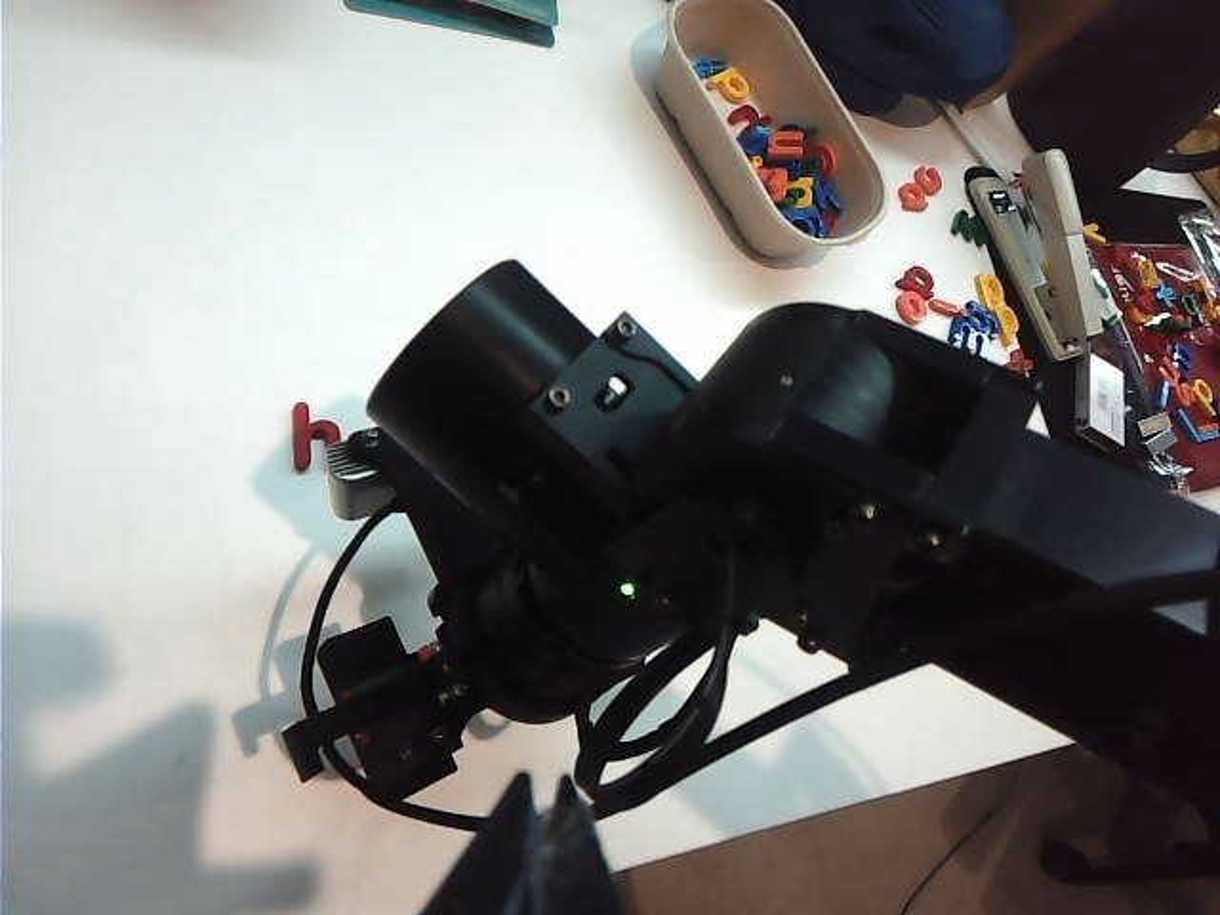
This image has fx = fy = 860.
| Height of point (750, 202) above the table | 3 centimeters |
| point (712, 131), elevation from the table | 3 centimeters |
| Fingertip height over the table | 31 centimeters |
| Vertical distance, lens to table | 41 centimeters |
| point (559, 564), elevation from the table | 19 centimeters |
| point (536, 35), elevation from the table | 0 centimeters |
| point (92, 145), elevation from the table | 0 centimeters |
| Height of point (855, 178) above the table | 3 centimeters |
